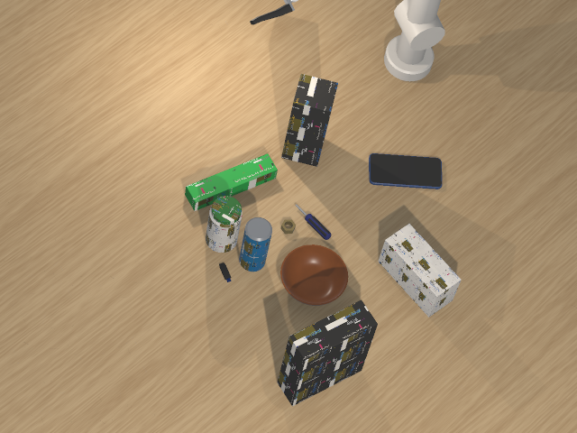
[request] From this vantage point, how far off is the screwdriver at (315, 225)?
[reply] The camera is 3.84 m from the screwdriver at (315, 225).
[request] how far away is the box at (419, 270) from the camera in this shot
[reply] Approximately 3.73 m.
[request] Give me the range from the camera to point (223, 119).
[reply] I'd say 3.96 m.
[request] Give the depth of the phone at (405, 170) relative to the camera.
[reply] Around 3.94 m.
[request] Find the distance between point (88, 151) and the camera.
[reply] About 3.89 m.
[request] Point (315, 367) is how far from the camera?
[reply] Roughly 3.55 m.
